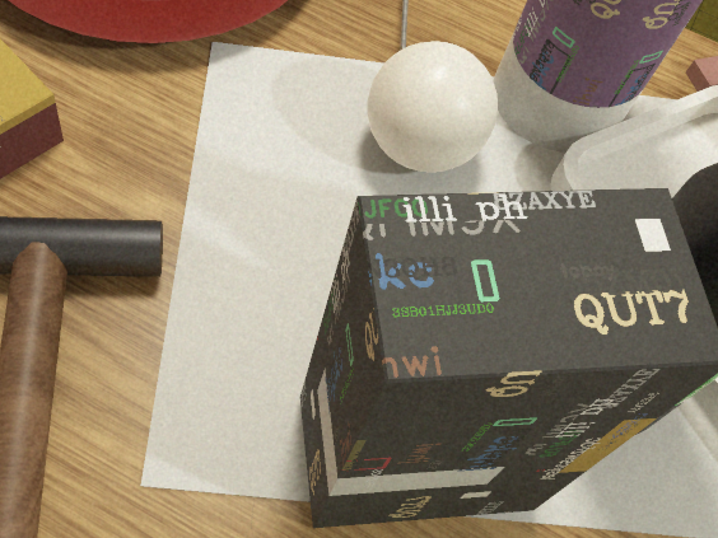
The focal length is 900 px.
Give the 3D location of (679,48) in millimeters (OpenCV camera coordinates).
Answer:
(197, -136, 560)

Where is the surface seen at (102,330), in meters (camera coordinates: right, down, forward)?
(-0.119, 0.028, 0.414)

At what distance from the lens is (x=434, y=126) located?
43.3cm

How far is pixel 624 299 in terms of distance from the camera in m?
0.261

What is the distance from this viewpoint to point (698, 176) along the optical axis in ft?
1.062

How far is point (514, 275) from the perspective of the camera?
259 millimetres

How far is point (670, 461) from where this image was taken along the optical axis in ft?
1.401

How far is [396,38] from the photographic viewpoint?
52.9 centimetres

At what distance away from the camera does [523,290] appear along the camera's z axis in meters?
0.257

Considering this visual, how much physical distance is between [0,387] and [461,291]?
0.217 m

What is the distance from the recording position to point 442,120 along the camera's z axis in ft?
1.417

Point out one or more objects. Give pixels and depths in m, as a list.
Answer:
- ball (432, 107): 0.430 m

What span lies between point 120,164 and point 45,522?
0.182 metres
